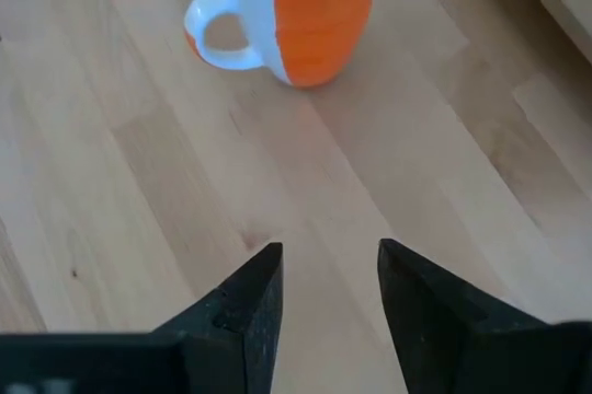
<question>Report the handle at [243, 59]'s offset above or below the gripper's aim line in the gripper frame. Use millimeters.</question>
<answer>59 millimeters up</answer>
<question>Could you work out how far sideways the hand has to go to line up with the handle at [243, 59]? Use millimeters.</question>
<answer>45 millimeters left</answer>
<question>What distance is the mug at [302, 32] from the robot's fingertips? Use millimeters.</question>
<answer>138 millimeters</answer>
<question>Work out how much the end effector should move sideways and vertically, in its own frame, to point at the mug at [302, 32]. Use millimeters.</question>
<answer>8 millimeters left, then 73 millimeters up</answer>
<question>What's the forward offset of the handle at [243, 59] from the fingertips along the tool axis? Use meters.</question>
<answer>0.146 meters</answer>
